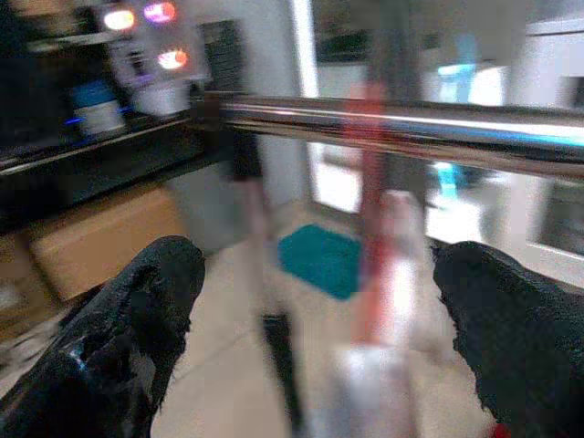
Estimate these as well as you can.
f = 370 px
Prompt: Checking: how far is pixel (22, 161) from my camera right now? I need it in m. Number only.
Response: 1.059

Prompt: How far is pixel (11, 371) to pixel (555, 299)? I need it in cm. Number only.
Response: 165.1

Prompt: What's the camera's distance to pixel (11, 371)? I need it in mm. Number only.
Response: 1257

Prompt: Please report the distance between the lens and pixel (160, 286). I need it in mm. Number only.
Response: 79

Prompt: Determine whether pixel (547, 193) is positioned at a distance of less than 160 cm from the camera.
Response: yes

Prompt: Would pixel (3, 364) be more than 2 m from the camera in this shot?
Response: no

